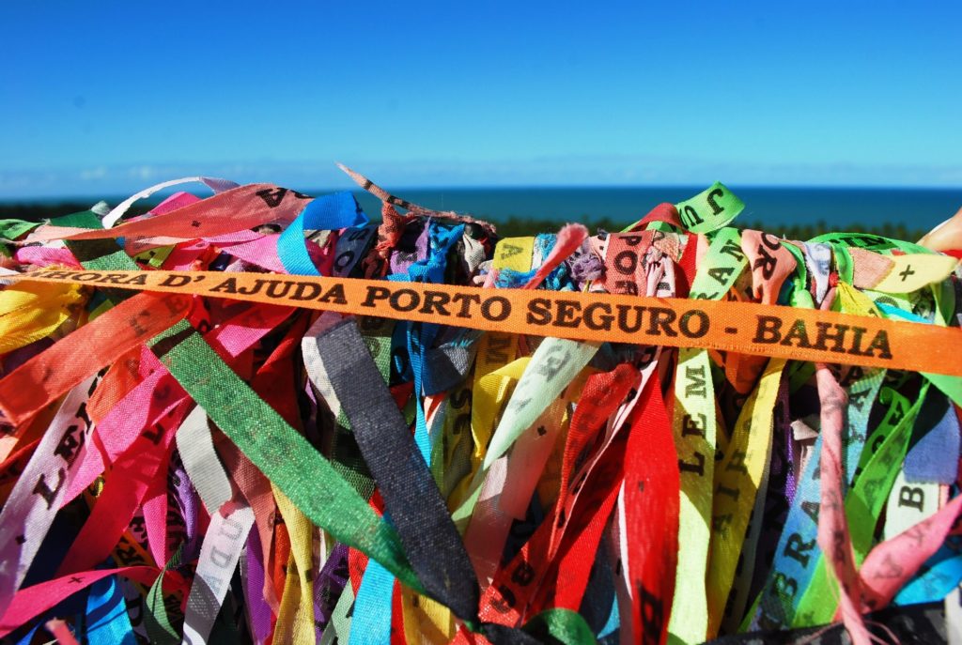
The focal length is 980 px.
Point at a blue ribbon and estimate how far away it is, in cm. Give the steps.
Pixel: (317, 221)
Edge pixels: (281, 263), (353, 195)
Apparent span = √((353 − 281)² + (263 − 195)²) = 99 px
True span ≈ 2.5 cm
Depth = focal length × true span / apparent span = 980 × 2.5 / 99 = 24.7 cm
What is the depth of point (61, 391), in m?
0.230
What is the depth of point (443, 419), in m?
0.225
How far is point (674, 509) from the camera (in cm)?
20.0
